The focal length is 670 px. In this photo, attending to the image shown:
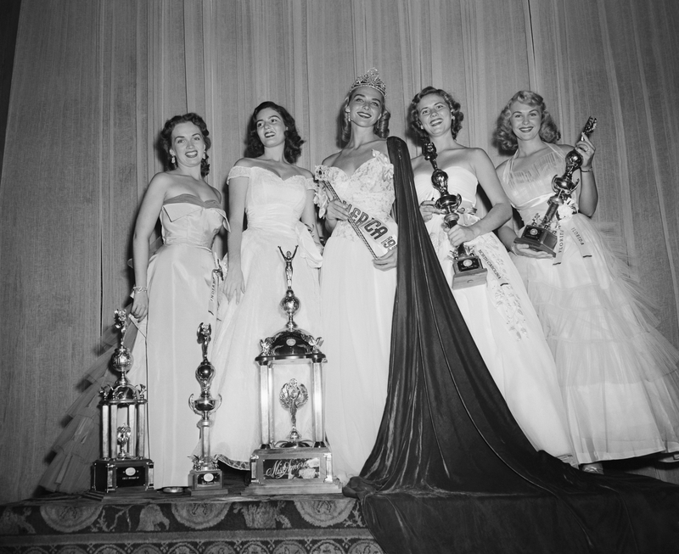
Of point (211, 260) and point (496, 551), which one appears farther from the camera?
point (211, 260)

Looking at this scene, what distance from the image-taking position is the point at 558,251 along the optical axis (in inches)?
120

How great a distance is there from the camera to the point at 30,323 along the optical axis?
3.82 metres

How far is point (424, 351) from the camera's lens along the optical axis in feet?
8.34

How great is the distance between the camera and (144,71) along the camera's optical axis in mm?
4254

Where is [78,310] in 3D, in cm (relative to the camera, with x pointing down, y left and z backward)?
(20, 153, -391)

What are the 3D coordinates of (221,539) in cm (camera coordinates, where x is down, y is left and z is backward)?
(86, 39, -218)

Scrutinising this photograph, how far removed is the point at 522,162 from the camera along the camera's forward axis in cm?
337

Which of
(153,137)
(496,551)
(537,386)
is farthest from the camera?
(153,137)

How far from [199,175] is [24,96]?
62.8 inches

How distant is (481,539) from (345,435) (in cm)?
71

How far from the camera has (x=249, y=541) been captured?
2.18 meters

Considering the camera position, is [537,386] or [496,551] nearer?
[496,551]

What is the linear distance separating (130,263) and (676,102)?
10.9ft

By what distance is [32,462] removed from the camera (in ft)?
12.1

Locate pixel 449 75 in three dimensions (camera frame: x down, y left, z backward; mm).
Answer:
(-1289, -704, -4266)

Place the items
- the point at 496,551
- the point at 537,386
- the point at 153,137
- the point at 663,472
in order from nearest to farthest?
the point at 496,551
the point at 537,386
the point at 663,472
the point at 153,137

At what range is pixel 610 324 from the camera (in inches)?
113

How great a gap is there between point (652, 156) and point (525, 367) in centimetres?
203

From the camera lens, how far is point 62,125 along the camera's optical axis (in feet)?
13.5

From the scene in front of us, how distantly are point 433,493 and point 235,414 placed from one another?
914 millimetres

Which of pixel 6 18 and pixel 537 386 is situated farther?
pixel 6 18

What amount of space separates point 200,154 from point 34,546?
187 centimetres
